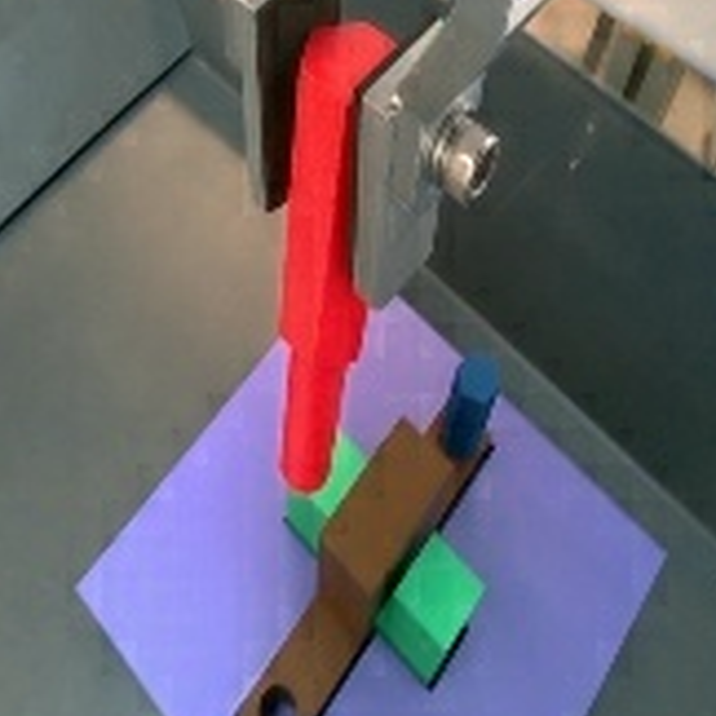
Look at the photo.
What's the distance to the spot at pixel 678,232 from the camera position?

About 40 centimeters.

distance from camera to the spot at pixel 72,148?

About 53 centimeters.

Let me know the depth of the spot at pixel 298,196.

About 15 centimeters.

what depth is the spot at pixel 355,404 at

About 42 centimeters.

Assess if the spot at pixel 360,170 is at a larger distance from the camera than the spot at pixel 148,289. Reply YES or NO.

NO.

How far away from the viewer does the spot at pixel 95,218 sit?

About 52 centimeters.

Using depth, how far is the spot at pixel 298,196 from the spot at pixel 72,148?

About 45 centimeters.

